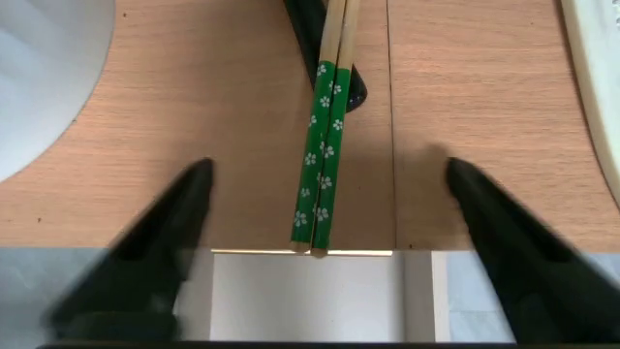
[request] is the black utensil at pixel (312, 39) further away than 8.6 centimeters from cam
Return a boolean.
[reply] true
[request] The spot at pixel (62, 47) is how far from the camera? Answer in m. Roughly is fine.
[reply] 0.15 meters
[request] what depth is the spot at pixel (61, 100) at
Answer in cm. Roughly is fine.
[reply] 15 centimeters
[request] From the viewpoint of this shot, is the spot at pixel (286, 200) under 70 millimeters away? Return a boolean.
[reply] false
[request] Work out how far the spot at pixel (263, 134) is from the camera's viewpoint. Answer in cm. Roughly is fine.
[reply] 16 centimeters
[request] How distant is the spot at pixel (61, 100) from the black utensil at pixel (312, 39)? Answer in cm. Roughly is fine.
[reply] 13 centimeters
